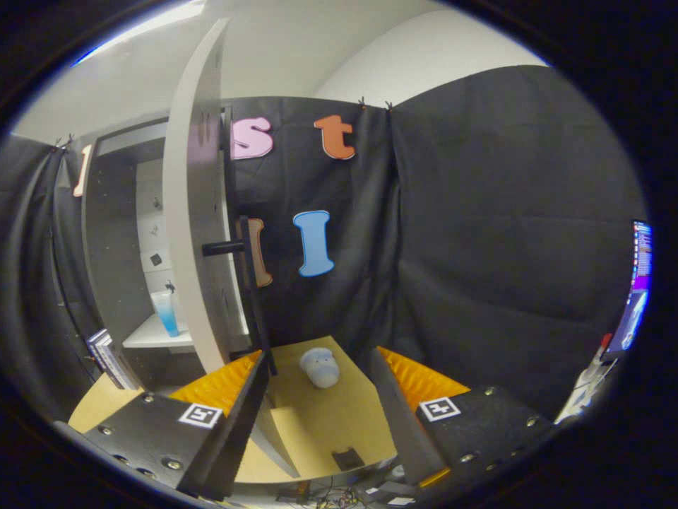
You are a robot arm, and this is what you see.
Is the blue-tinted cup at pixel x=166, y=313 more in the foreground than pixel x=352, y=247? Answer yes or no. yes
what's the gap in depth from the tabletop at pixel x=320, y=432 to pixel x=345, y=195 59.0 centimetres
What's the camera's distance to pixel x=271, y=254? 93.1 centimetres
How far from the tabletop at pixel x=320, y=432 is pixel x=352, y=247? 86.8 centimetres
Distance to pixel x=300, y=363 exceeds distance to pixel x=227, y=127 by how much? 34.9 centimetres
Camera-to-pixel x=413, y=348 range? 113.3 centimetres
